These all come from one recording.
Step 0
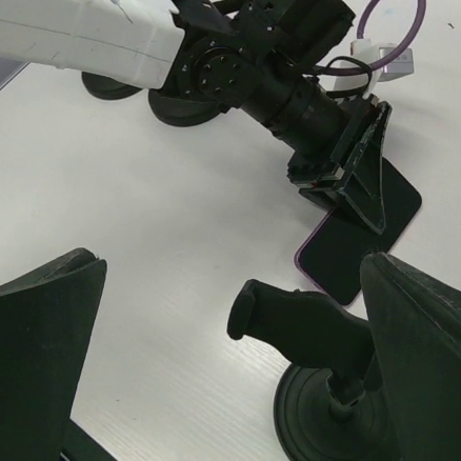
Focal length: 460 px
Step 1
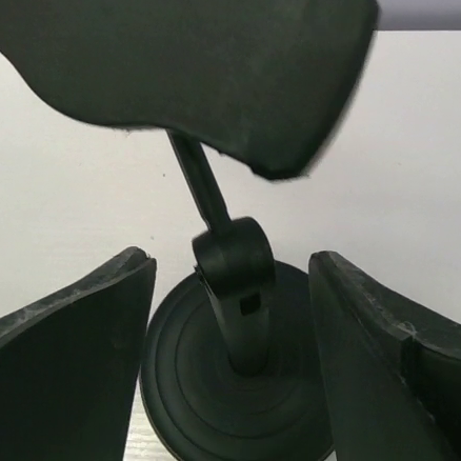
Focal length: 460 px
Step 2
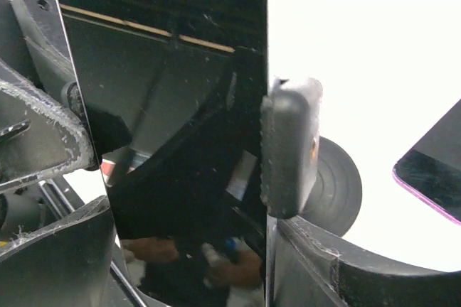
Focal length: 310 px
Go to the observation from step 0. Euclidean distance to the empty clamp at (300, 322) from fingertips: 3.3 inches
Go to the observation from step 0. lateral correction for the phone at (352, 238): right
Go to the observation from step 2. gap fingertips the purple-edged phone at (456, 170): 9.0 inches
